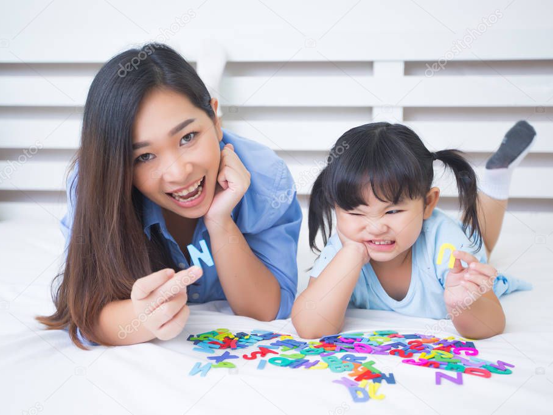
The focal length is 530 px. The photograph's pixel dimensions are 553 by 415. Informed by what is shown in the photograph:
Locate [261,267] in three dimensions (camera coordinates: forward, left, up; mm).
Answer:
(1191, 34, -134)

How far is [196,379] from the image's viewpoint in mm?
793

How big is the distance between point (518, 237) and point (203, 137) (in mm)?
1373

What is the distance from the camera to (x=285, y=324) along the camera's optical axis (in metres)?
1.15

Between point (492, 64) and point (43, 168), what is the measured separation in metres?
2.02

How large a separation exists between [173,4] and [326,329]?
5.82ft

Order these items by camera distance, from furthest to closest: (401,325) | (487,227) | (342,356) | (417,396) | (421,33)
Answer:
(421,33) → (487,227) → (401,325) → (342,356) → (417,396)

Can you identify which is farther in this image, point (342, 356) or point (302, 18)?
point (302, 18)

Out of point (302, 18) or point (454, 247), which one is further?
point (302, 18)

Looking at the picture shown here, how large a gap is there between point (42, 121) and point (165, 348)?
1856 millimetres

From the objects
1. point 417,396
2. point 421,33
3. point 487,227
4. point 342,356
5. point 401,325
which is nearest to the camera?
point 417,396

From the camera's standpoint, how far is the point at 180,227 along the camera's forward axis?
128cm

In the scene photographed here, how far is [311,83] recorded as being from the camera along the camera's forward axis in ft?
7.34

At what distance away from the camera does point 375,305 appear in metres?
1.24

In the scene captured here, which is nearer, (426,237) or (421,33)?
(426,237)

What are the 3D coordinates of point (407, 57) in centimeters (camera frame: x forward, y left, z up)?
(215, -53, 60)

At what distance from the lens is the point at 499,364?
0.83 m

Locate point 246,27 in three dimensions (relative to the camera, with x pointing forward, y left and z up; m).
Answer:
(2.29, 0.13, 0.77)

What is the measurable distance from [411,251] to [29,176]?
1.95 m

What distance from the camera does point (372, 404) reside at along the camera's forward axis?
71 centimetres

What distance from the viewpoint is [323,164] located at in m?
2.29

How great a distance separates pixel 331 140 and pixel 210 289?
1.14 m

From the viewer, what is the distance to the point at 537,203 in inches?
90.4
